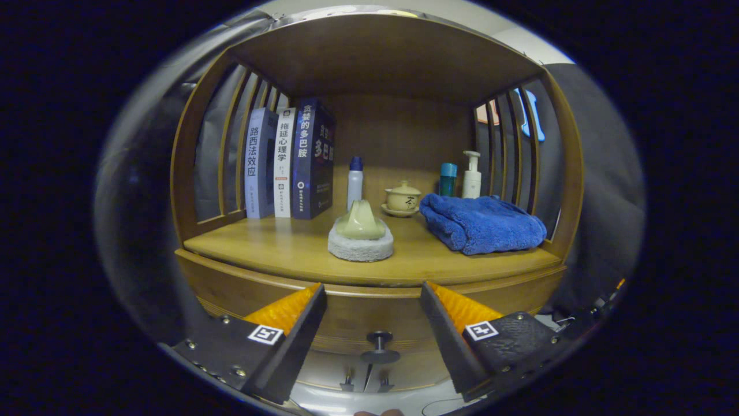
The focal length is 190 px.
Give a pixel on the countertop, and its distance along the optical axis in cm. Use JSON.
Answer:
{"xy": [277, 245], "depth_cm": 20.9}

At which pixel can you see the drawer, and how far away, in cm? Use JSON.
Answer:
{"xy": [358, 315], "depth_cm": 14.2}

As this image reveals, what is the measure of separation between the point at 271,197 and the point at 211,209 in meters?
0.315

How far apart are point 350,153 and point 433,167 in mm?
226

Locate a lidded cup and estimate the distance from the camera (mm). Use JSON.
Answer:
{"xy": [403, 199], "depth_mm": 382}

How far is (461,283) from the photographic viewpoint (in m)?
0.155

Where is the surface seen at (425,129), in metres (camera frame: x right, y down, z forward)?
(0.143, -0.270, 0.451)

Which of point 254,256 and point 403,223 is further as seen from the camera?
point 403,223

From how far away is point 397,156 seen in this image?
1.534 feet

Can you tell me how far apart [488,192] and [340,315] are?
0.432 m

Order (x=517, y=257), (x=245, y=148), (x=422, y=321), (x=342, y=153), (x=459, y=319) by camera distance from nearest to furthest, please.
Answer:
(x=459, y=319) < (x=422, y=321) < (x=517, y=257) < (x=245, y=148) < (x=342, y=153)

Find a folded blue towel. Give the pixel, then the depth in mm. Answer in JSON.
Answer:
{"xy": [482, 223], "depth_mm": 199}

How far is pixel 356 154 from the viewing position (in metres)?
0.464

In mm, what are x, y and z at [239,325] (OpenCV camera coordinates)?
(-68, 64, 60)

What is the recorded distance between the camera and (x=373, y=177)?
18.84 inches

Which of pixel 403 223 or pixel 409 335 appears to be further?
pixel 403 223

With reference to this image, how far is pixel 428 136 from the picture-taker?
0.456 m

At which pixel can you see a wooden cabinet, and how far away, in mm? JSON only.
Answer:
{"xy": [369, 173], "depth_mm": 476}

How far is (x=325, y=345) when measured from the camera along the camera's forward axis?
151mm

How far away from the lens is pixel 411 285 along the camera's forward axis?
154 millimetres

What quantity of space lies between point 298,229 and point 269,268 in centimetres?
12.9

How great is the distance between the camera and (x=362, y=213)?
21.0 cm
